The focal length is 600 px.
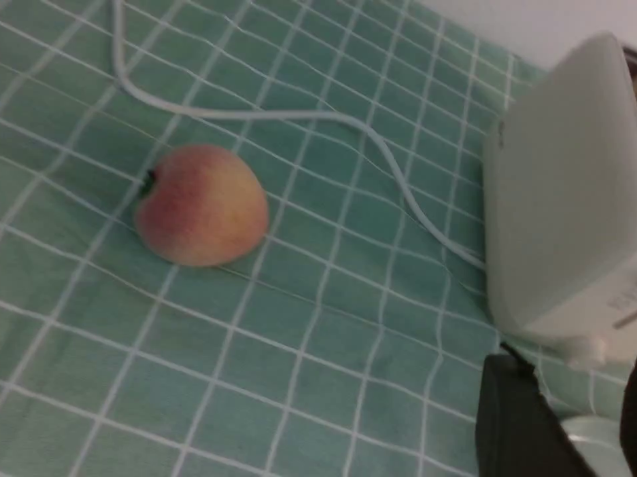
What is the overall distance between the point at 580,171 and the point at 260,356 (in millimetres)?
253

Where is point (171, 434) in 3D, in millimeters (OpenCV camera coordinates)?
(-78, 105, 323)

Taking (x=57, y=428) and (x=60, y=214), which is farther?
(x=60, y=214)

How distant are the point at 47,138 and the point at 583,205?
35.3 cm

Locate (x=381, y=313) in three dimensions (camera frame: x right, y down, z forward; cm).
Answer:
(4.5, 5.3, 42.6)

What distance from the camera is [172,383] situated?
1.106 ft

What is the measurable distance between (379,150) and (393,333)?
17.5 cm

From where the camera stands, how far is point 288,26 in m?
0.558

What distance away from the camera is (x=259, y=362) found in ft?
1.202

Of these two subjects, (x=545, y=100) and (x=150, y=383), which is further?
(x=545, y=100)

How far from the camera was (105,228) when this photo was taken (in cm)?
36.9

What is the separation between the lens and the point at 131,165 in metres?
0.404

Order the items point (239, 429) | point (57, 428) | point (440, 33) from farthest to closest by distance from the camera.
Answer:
point (440, 33), point (239, 429), point (57, 428)

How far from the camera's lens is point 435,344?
16.92 inches

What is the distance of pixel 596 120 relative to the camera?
42.0cm

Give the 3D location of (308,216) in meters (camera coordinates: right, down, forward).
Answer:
(-0.008, -0.017, 0.445)

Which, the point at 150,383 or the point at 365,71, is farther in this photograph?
the point at 365,71

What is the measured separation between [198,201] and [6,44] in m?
0.197

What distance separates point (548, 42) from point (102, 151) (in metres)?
0.537

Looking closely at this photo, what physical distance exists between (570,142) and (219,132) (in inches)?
10.20

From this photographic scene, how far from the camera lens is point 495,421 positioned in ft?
0.312

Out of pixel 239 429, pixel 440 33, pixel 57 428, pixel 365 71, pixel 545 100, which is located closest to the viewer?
pixel 57 428

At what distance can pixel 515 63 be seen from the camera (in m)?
0.704
